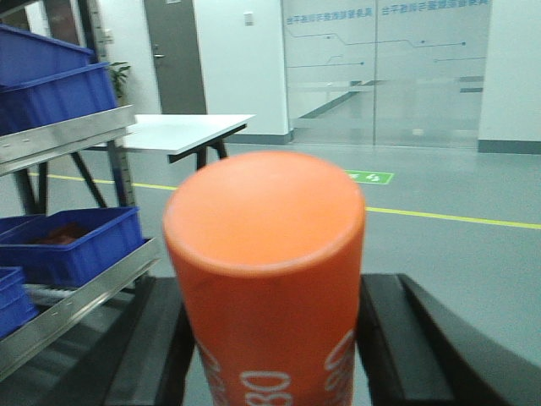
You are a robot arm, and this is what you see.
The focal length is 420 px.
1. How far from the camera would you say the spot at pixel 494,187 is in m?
3.105m
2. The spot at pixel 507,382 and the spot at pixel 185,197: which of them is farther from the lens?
The spot at pixel 185,197
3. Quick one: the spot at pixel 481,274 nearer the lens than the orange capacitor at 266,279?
No
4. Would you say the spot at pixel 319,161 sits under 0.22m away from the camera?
Yes
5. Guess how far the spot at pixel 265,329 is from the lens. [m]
0.079m
